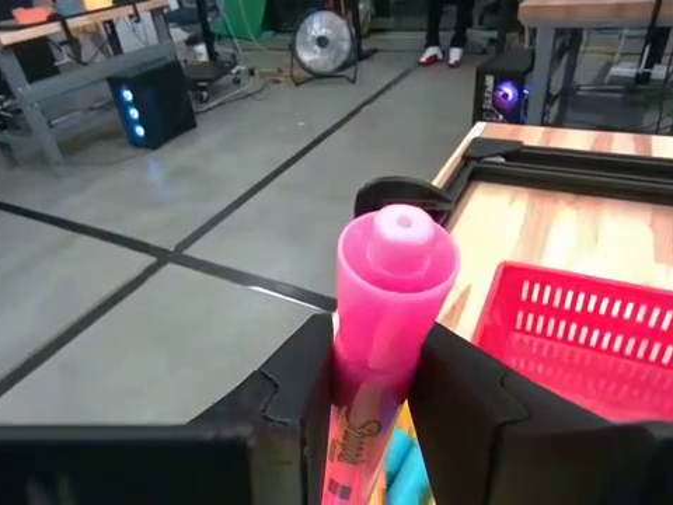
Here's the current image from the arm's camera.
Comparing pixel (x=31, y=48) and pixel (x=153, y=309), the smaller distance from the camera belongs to pixel (x=153, y=309).
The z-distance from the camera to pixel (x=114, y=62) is two hundred ninety-four centimetres.
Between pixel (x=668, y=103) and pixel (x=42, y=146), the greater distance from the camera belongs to pixel (x=42, y=146).
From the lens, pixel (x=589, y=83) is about two hundred sixty-two centimetres away.
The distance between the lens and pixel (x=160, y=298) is one hundred seventy-six centimetres.
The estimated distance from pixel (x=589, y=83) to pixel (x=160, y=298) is two hundred fifty-eight centimetres.
